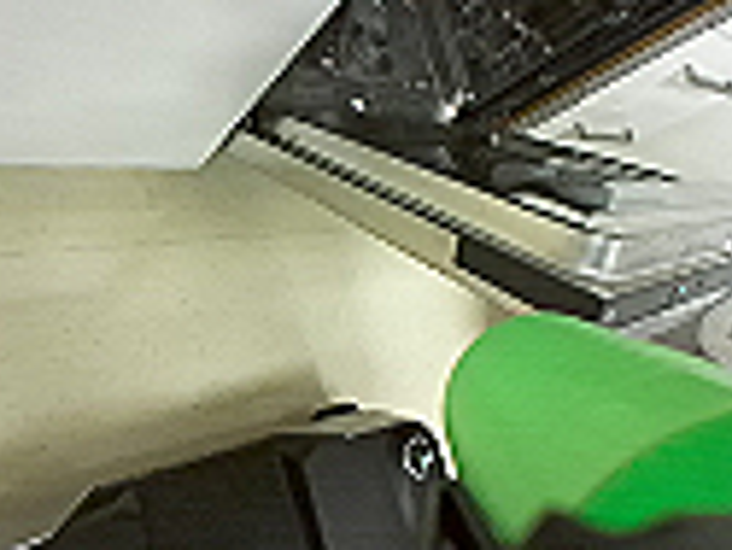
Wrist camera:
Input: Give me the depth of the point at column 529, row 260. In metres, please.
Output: 0.434 metres.
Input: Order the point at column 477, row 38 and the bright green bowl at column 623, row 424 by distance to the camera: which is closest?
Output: The bright green bowl at column 623, row 424.
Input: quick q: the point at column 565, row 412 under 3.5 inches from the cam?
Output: No.
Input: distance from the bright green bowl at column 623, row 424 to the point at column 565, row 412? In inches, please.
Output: 0.7 inches.
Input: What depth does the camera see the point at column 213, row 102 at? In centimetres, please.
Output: 71.3 centimetres.
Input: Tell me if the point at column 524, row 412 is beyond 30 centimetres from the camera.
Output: No.
